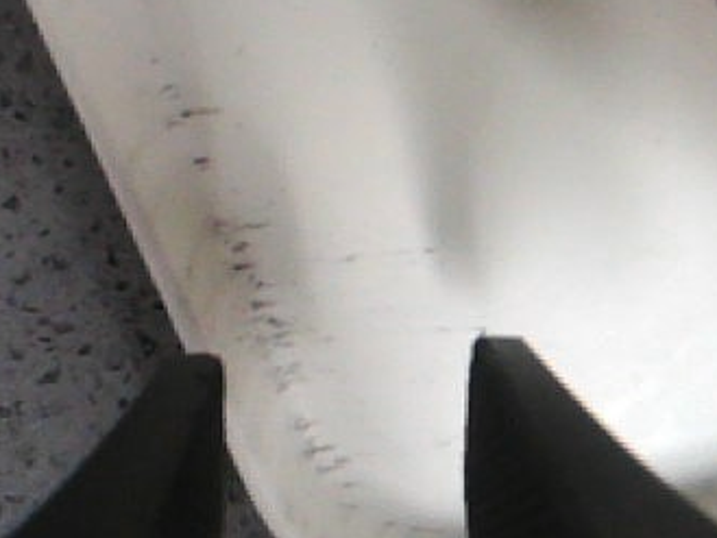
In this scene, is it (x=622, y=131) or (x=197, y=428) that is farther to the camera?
(x=622, y=131)

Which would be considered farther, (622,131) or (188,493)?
(622,131)

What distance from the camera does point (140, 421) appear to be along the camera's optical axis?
0.097 metres

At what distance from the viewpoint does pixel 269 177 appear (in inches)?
6.10

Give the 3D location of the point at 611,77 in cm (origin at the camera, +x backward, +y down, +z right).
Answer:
(-14.5, -2.6, 3.4)

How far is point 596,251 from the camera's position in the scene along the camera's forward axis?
0.503 feet

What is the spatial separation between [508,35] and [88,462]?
84mm

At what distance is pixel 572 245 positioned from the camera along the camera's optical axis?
0.154m

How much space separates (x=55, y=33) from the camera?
0.147 meters

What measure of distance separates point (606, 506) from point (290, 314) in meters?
0.078

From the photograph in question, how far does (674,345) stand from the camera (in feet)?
0.513

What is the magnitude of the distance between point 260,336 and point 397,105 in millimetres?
40

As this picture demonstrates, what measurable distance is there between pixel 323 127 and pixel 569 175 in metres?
0.035

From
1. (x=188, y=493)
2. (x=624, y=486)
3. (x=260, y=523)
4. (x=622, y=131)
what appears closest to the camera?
(x=624, y=486)

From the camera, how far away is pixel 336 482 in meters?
0.164

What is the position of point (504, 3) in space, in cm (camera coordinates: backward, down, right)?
(-14.3, -3.6, 2.0)

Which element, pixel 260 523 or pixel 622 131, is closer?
pixel 622 131

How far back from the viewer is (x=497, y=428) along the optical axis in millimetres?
118

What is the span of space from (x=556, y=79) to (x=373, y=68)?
2.5cm

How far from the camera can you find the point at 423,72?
0.148 m

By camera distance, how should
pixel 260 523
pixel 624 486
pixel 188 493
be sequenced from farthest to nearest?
pixel 260 523 > pixel 188 493 > pixel 624 486

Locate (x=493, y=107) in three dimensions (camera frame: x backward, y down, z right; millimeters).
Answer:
(-148, -22, 19)

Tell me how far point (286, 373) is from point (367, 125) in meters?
0.039
